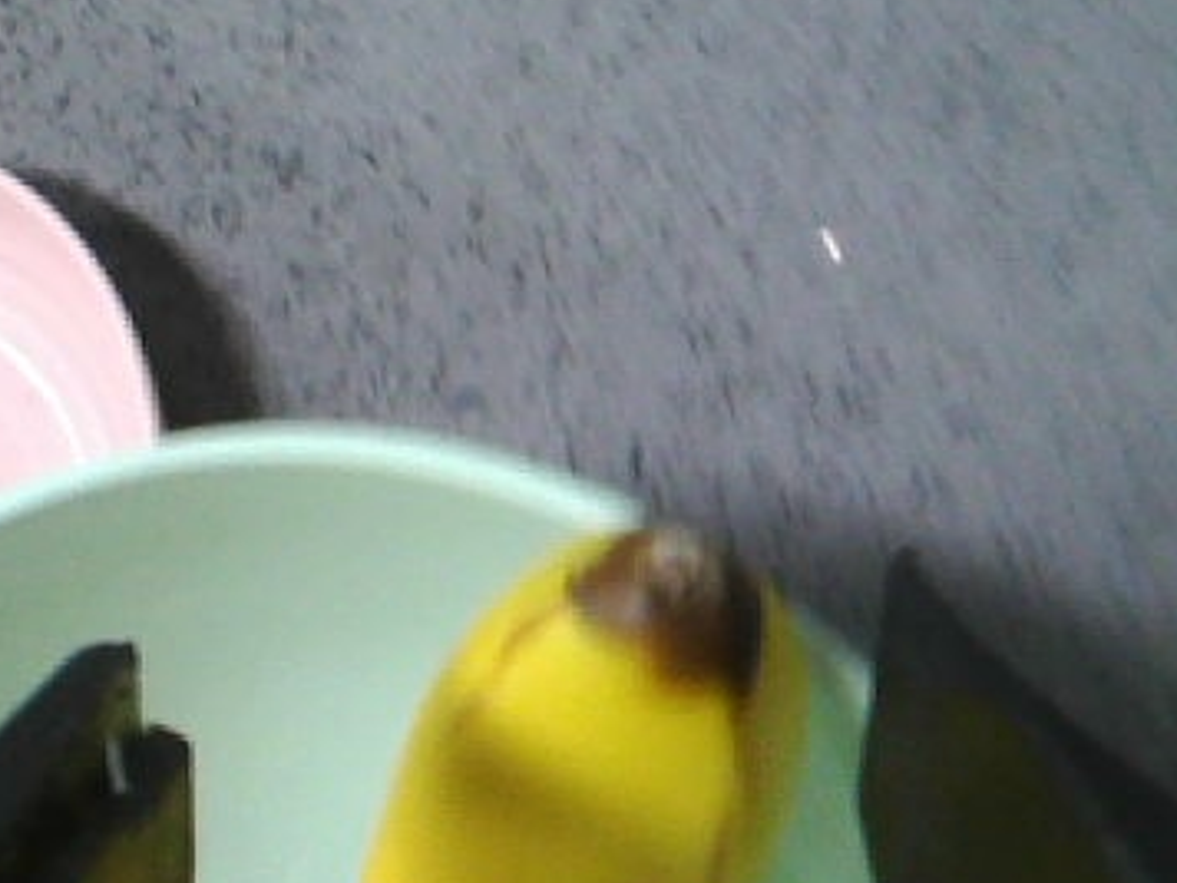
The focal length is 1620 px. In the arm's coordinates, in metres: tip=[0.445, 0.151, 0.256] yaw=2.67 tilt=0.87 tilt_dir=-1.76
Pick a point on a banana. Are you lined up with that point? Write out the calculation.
Banana: at (600, 772)
Where the gripper would land if lowered straight down: (631, 815)
Offset right in the picture: about -0.002 m
Offset up in the picture: about 0.004 m
Picture right, in the arm's axes = (cos(yaw), sin(yaw)) = (cos(2.67), sin(2.67)) = (-0.891, 0.454)
Picture up, in the arm's axes = (-sin(yaw), cos(yaw)) = (-0.454, -0.891)
Move = offset right * picture right + offset up * picture up = -0.002 * (-0.891, 0.454) + 0.004 * (-0.454, -0.891) = (0.000, -0.004) m
Target = tip + move = (0.445, 0.151) + (0.000, -0.004) = (0.445, 0.147) m
Distance to move = sqrt(0.000^2 + (-0.004)^2) = 0.004 m
Lined up (within 0.02 m)? 0.004 < 0.02, so yes
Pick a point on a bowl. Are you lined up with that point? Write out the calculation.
Bowl: at (299, 573)
Where the gripper would land if lowered straight down: (631, 815)
Offset right in the picture: about -0.052 m
Offset up in the picture: about 0.038 m
Picture right, in the arm's axes = (cos(yaw), sin(yaw)) = (cos(2.67), sin(2.67)) = (-0.891, 0.454)
Picture up, in the arm's axes = (-sin(yaw), cos(yaw)) = (-0.454, -0.891)
Move = offset right * picture right + offset up * picture up = -0.052 * (-0.891, 0.454) + 0.038 * (-0.454, -0.891) = (0.029, -0.057) m
Target = tip + move = (0.445, 0.151) + (0.029, -0.057) = (0.474, 0.094) m
Distance to move = sqrt(0.029^2 + (-0.057)^2) = 0.064 m
Lined up (within 0.02 m)? 0.064 >= 0.02, so no
